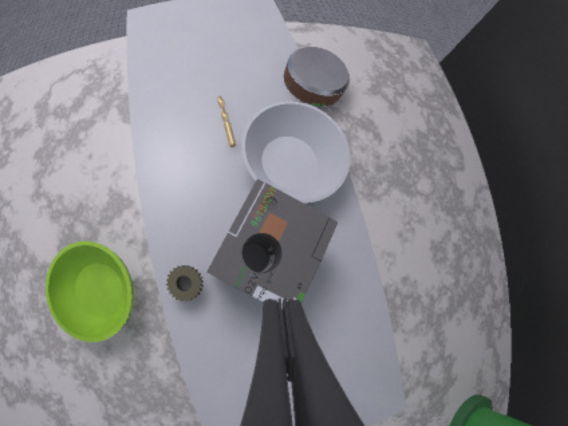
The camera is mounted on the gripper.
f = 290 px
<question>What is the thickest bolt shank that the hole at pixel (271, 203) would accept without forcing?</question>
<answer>11 millimetres</answer>
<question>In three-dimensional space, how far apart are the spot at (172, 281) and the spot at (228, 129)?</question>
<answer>180 millimetres</answer>
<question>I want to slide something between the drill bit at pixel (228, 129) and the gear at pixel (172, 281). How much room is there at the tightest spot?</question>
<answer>140 millimetres</answer>
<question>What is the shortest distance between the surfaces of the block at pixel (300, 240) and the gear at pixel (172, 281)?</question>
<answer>9 millimetres</answer>
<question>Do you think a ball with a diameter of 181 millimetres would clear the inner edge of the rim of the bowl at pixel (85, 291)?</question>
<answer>No</answer>
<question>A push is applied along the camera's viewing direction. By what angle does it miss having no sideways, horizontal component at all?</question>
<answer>17 deg</answer>
